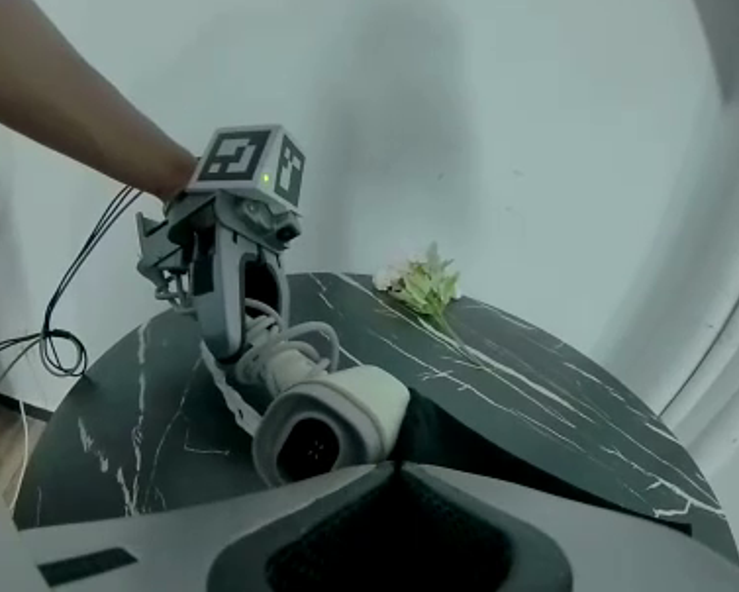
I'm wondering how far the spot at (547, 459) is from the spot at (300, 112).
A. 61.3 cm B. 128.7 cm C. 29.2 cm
A.
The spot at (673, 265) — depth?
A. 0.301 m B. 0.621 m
B.
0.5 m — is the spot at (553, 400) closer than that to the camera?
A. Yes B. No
A.
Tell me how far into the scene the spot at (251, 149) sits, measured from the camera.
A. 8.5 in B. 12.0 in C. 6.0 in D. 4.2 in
A.
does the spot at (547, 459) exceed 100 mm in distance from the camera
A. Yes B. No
A.
